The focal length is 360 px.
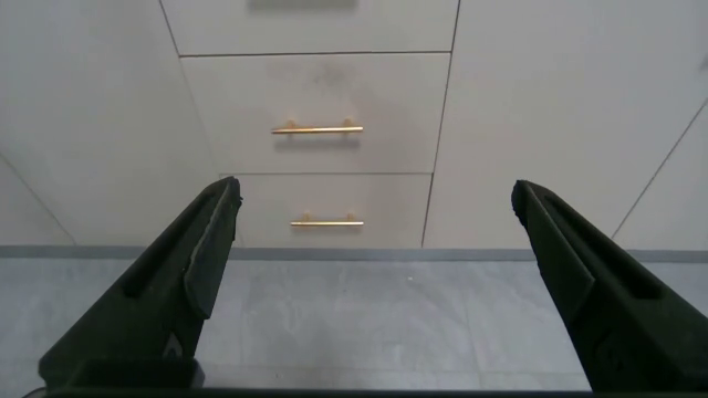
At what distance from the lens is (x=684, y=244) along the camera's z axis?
0.813 meters

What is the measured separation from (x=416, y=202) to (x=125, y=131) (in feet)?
1.807

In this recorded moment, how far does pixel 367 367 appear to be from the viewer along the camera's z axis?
26.56 inches

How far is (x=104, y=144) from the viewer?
2.154 ft

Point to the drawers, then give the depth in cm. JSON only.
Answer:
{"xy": [320, 94], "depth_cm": 56.8}

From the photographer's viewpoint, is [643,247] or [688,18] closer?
[688,18]

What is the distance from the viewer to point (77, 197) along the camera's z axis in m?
0.759

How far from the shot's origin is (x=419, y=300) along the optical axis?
2.480ft

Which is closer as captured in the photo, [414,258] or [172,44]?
[172,44]

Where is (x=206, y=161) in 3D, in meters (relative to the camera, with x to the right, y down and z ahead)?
(-0.277, -0.065, 0.677)

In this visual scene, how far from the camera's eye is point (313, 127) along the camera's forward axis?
610mm

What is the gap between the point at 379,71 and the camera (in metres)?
0.539

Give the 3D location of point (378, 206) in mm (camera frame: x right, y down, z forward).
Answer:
(50, 19, 741)

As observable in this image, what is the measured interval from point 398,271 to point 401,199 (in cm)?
17.9

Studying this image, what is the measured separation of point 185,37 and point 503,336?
0.749 metres

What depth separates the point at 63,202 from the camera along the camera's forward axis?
77.4 centimetres

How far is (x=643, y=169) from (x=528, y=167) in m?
0.215
